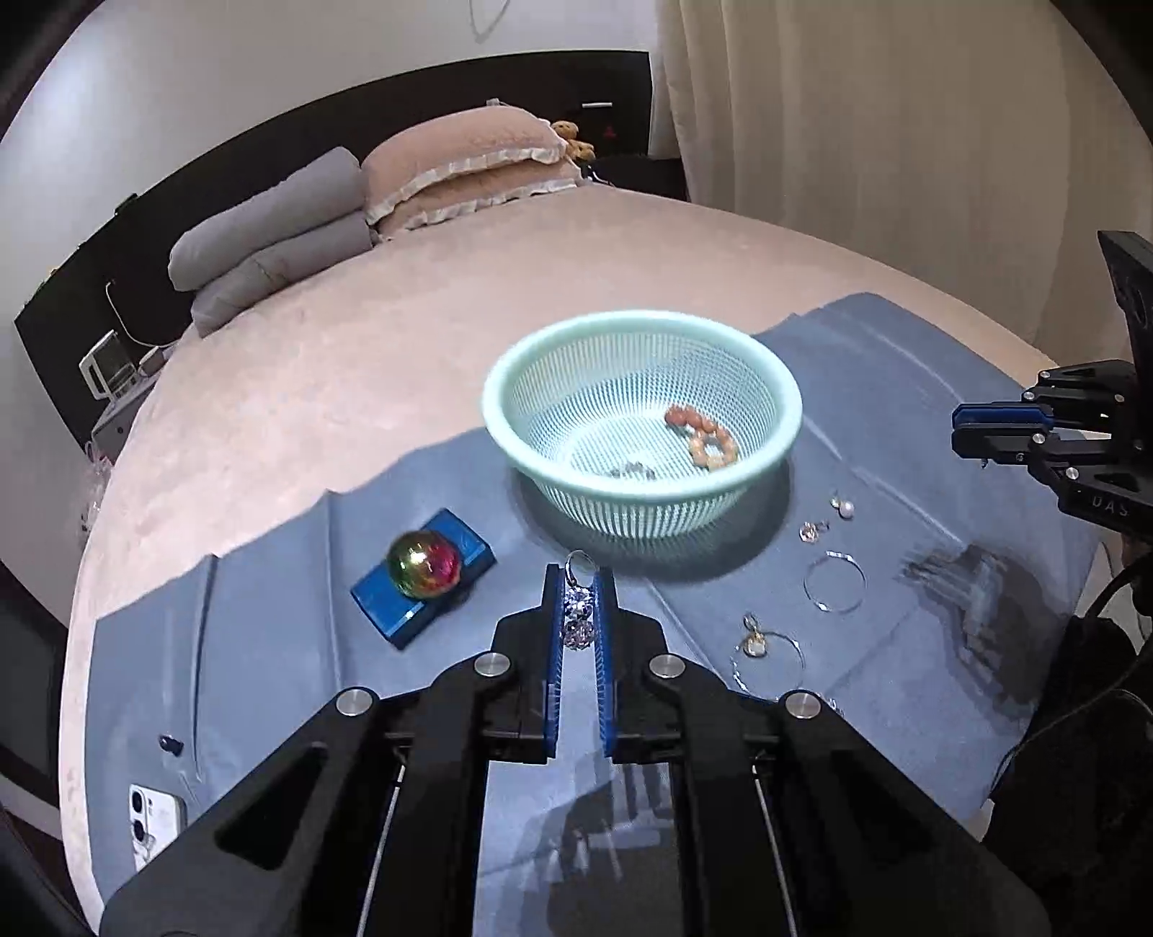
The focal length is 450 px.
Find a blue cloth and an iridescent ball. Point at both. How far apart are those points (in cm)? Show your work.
Blue cloth: pixel (234, 652), depth ≈ 24.2 cm
Iridescent ball: pixel (426, 564), depth ≈ 24.4 cm
Offset in the image plane ≈ 19.1 cm
Depth offset = 24.4 - 24.2 = 0.2 cm
Total distance = sqrt(offset in the image plane^2 + depth offset^2) = sqrt(19.1^2 + 0.2^2) = 19.1 cm
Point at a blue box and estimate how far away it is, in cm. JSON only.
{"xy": [398, 616], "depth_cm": 24.4}
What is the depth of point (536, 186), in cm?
117.3
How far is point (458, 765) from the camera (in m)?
0.054
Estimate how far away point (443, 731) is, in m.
0.061
